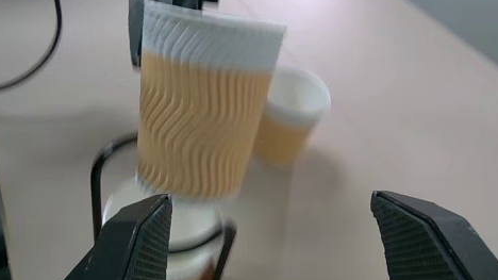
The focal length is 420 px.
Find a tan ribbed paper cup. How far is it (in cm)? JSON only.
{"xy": [209, 64], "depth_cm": 17.6}
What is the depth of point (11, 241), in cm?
33.7
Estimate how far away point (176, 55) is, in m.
0.176
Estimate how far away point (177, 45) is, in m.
0.174
